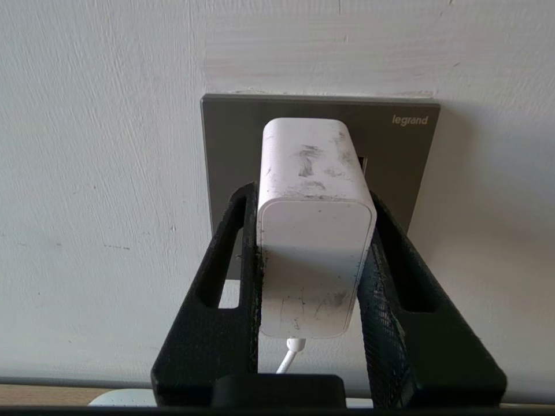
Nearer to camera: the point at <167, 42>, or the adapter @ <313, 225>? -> The adapter @ <313, 225>.
